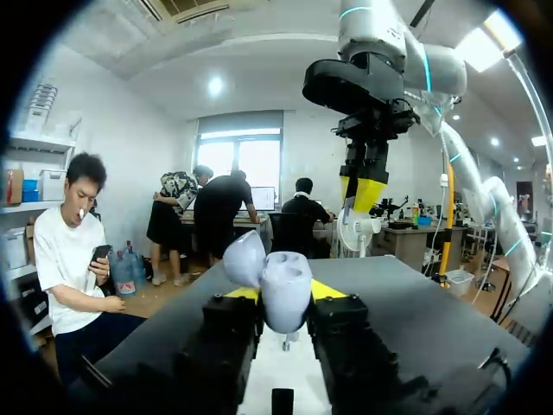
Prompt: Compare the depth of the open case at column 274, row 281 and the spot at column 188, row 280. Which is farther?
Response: spot at column 188, row 280

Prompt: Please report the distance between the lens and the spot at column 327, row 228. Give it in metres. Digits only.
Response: 2.30

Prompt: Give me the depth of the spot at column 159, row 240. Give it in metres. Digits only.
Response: 1.58

